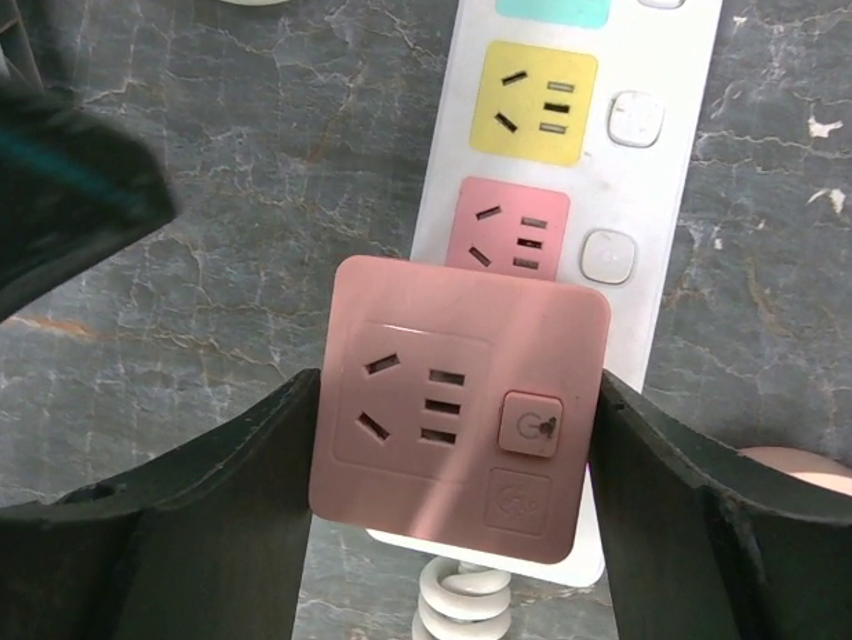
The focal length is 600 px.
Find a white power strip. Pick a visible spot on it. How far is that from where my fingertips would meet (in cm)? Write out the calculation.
Where the fingertips would meet: pixel (455, 381), depth ≈ 15.0 cm
White power strip: pixel (579, 55), depth ≈ 17.9 cm
Ahead = object depth - fingertip depth = 17.9 - 15.0 = 2.9 cm
Right of the fingertips ≈ 3.7 cm
Down from the fingertips ≈ -9.4 cm
Total distance = √(ahead² + right² + down²) = √(2.9² + 3.7² + (-9.4)²) = 10.5 cm
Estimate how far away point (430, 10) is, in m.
0.21
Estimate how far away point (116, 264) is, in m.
0.23
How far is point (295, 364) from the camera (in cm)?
22.2
